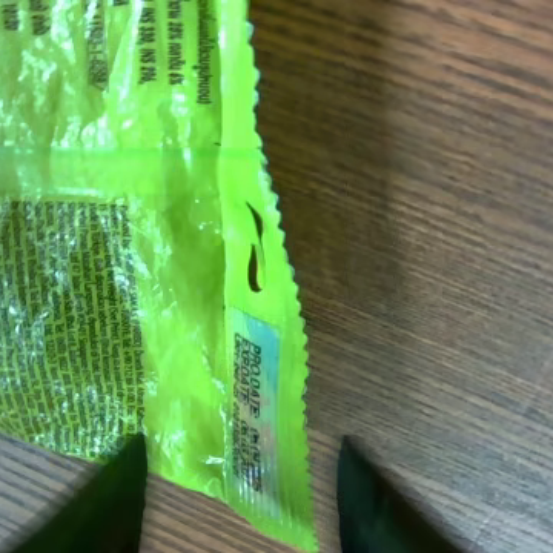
Along the camera's viewing axis, the bright green plastic snack bag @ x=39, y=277 is 9.9 cm out.
The lateral offset of the bright green plastic snack bag from the gripper fingertips is 4.0 cm left.
Looking through the wrist camera, the vertical separation between the gripper's forward line and the bright green plastic snack bag is 3.0 cm up.
